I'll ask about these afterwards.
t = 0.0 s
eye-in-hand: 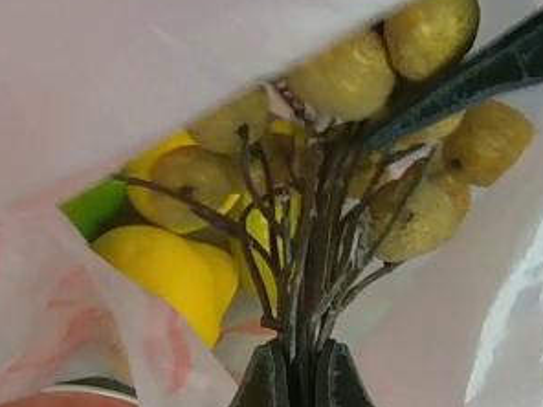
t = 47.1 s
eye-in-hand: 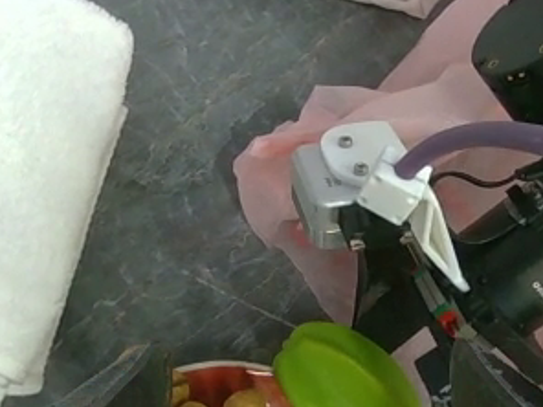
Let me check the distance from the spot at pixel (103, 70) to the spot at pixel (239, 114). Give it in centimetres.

9.6 cm

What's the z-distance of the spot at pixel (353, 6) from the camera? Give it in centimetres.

Around 50.8 cm.

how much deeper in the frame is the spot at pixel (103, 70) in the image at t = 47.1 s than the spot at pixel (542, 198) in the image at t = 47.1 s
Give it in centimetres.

Close to 9.8 cm.

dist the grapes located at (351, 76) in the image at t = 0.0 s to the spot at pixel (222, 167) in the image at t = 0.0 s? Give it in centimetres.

I'd say 4.5 cm.

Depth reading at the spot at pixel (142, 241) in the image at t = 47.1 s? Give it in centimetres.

41.7 cm.

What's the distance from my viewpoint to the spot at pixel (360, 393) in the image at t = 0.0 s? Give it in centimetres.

Close to 11.1 cm.

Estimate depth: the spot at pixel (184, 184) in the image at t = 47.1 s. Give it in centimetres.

Its depth is about 43.4 cm.

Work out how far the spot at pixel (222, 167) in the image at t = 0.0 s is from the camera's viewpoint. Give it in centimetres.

Looks like 17.4 cm.

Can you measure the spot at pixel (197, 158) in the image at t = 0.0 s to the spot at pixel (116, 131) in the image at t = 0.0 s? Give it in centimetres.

Approximately 3.7 cm.

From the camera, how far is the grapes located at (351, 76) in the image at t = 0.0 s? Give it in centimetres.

Approximately 14.2 cm.

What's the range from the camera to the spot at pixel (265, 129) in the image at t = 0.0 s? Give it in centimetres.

The depth is 16.5 cm.

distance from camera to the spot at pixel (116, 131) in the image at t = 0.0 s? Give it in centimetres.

Roughly 14.1 cm from the viewpoint.

